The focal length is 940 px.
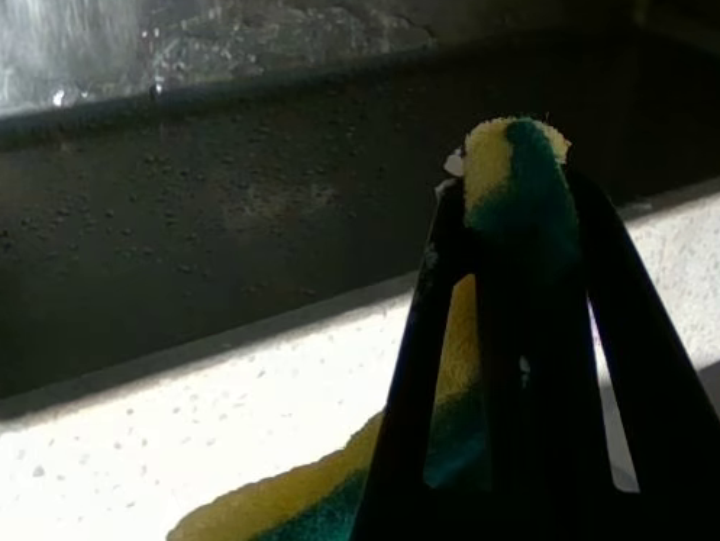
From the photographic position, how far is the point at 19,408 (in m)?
0.295

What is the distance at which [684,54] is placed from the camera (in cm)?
60.0

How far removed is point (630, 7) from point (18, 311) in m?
0.473

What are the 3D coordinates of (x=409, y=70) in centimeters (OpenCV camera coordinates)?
(3.1, -12.0, 56.2)

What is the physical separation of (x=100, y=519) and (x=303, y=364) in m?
0.083

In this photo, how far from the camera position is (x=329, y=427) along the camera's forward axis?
355 millimetres

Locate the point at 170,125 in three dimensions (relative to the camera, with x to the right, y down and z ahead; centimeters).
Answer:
(-9.4, -7.4, 48.5)

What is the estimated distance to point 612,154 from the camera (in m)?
0.460

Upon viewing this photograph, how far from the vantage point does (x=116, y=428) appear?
0.309 m

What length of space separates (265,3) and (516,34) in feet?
0.583

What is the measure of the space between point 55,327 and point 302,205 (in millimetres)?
122

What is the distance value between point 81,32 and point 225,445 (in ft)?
0.777

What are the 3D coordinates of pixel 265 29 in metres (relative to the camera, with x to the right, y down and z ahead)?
(-0.049, -0.131, 0.514)

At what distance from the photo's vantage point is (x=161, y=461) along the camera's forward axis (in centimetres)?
32.3

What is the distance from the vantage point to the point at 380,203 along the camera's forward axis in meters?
0.417

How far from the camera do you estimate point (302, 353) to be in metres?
0.334

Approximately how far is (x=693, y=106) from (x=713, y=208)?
12.3cm

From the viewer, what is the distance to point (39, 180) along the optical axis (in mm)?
431
